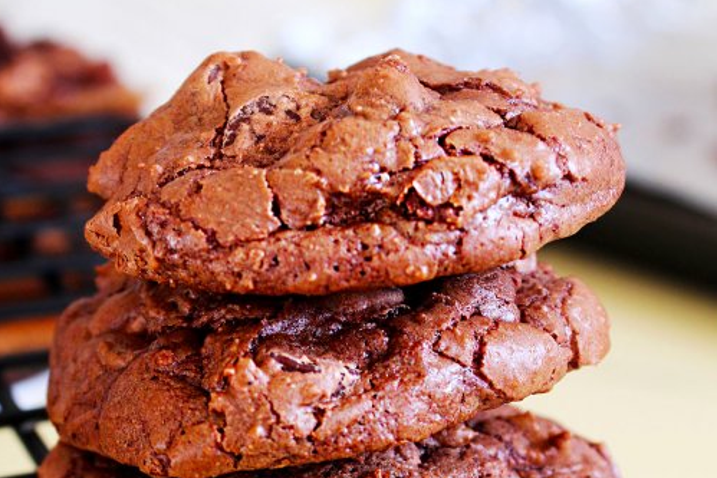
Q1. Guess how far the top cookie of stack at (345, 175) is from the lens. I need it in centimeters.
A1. 24.6 centimeters

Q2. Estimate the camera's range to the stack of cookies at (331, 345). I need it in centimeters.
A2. 25.9 centimeters

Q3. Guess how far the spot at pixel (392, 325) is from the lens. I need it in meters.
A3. 0.261 meters

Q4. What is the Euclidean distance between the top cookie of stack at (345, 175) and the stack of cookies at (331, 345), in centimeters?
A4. 2.5 centimeters

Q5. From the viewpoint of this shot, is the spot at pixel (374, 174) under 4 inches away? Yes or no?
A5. No

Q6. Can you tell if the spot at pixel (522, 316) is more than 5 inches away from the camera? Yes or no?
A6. Yes

